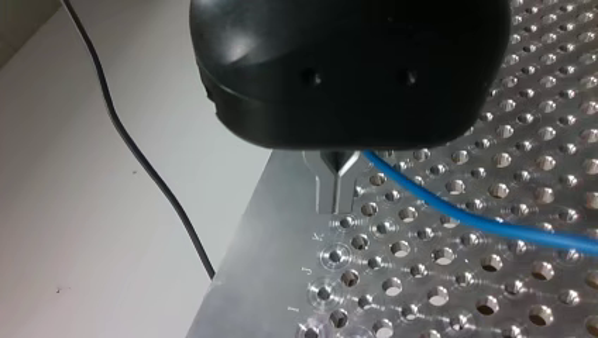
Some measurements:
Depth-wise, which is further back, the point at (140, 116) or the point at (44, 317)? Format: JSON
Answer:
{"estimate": "point at (140, 116)"}
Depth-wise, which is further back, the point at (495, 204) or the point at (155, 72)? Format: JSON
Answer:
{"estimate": "point at (155, 72)"}
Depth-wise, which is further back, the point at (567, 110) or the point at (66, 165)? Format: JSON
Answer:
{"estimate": "point at (66, 165)"}
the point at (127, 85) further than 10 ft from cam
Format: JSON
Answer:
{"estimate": false}
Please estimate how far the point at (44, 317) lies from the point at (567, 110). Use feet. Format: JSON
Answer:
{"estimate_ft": 3.8}
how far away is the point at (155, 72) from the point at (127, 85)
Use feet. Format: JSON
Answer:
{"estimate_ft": 0.4}
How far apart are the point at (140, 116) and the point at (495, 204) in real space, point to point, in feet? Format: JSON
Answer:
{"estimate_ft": 4.5}
